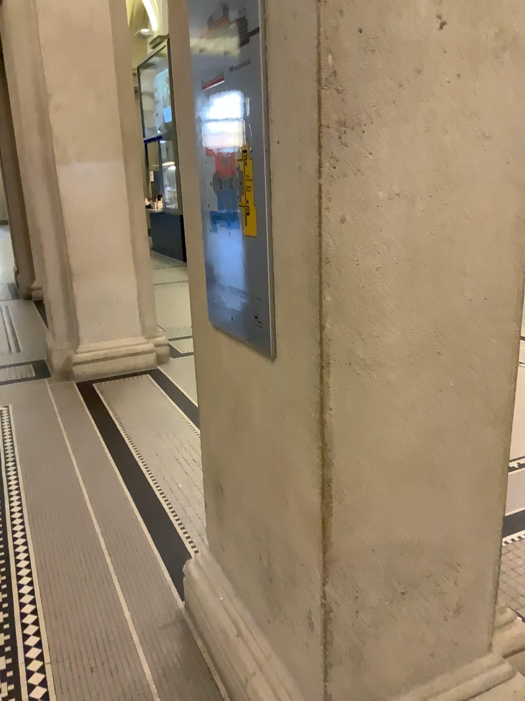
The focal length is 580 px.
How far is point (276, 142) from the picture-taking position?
120 centimetres

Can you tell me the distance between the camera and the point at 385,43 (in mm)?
1070

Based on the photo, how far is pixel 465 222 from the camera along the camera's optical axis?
125 cm

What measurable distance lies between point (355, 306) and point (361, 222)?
168mm

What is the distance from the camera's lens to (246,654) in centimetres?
177

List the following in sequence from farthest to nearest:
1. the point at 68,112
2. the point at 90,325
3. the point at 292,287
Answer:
the point at 90,325
the point at 68,112
the point at 292,287

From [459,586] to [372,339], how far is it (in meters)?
0.76

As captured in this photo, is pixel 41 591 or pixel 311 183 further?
pixel 41 591

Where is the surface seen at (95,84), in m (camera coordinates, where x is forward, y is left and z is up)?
(4.56, 1.30, 2.01)

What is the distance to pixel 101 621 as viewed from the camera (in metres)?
2.19

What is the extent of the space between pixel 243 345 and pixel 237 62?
2.18 feet

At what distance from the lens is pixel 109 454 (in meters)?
3.51

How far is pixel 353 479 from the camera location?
4.21 feet

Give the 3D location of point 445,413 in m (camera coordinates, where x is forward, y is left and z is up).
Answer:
(1.36, -0.43, -0.16)

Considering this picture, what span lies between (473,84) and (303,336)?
608 mm

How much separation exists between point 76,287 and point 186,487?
2.38 m

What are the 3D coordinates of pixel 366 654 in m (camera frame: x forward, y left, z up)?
(1.43, -0.26, -0.77)

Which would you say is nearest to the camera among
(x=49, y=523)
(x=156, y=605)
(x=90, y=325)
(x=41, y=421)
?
(x=156, y=605)

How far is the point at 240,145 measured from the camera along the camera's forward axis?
1354mm

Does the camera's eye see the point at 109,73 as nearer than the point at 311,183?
No

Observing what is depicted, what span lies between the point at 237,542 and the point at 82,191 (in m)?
3.67

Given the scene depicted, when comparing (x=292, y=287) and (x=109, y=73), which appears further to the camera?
(x=109, y=73)

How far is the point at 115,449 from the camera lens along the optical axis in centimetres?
358
